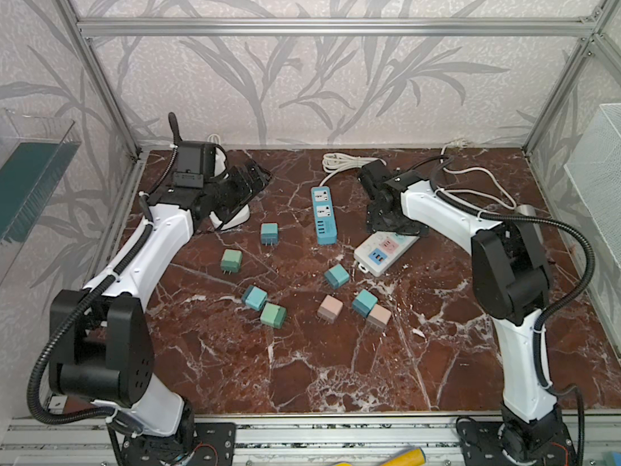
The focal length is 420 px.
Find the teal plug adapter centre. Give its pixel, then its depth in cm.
(337, 275), 95.9 cm
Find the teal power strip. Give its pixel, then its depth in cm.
(322, 207), 107.3 cm
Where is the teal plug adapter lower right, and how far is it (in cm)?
(365, 301), 91.8 cm
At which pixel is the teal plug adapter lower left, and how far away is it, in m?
(255, 297), 0.925 m
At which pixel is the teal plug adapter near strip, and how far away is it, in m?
(270, 233), 1.031 m
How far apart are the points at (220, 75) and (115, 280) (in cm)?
73.7
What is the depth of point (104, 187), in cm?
114.1
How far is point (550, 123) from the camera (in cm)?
117.5
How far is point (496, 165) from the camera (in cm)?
120.9
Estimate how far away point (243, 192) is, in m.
0.786
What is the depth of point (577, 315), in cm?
92.1
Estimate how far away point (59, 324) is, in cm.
44.9
